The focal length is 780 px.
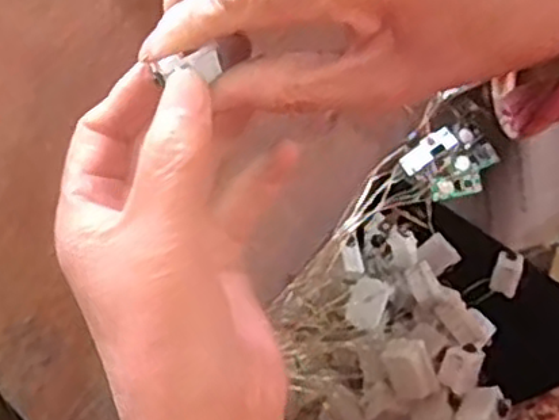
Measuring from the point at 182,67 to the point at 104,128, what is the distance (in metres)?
0.043

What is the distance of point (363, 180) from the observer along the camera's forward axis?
34.1 cm

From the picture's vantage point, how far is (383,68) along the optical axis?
0.789 ft

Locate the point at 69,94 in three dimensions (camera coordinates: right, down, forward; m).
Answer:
(-0.094, -0.051, 0.336)

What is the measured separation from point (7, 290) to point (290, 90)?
0.154 m

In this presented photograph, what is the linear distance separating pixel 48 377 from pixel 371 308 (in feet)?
0.598

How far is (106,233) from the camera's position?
243mm

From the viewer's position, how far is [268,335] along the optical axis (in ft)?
0.880

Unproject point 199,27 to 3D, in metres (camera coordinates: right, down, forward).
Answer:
(-0.024, -0.054, 0.228)

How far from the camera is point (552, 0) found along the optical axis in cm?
25.2

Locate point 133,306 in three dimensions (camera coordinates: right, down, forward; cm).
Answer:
(-4.4, 2.9, 23.1)

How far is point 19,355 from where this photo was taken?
31.1cm

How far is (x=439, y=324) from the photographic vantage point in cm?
42.7

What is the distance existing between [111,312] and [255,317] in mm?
53

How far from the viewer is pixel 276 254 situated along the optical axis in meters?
0.329

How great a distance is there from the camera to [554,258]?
0.946 metres
